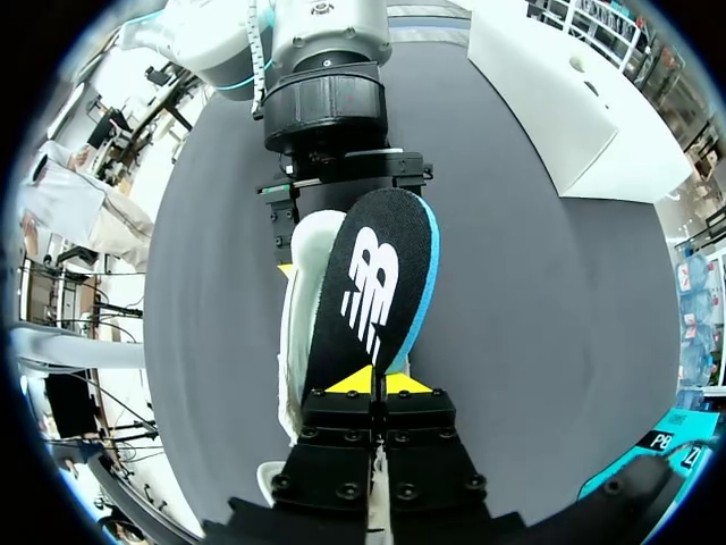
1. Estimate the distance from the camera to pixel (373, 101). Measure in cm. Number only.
8.8
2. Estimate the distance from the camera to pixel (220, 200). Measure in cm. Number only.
28.1
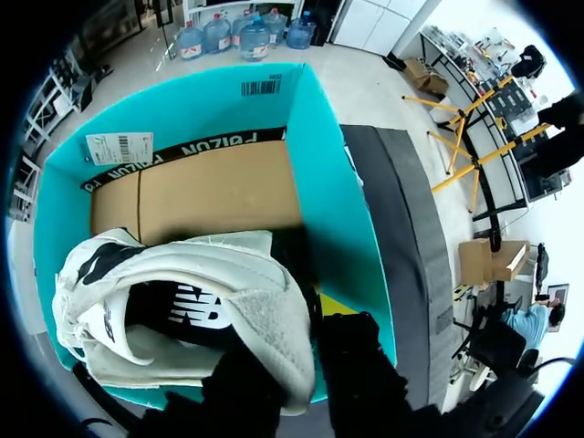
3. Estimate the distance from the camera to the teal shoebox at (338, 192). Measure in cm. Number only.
15.0
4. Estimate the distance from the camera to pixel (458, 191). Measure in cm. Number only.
145.5
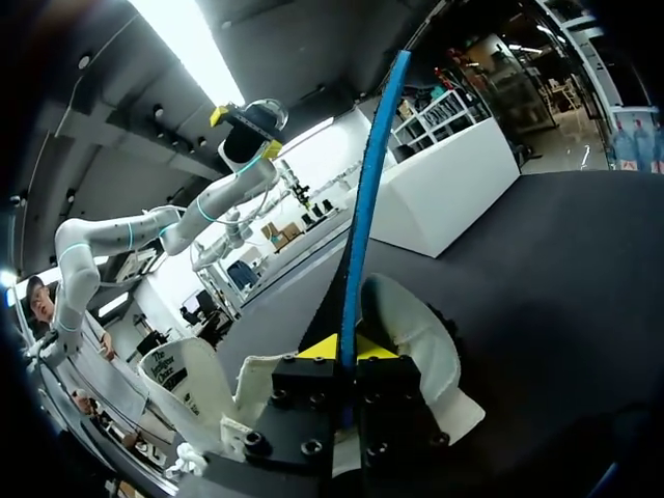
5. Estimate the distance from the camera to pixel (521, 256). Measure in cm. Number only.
19.5
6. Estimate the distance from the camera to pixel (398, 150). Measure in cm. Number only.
398.3
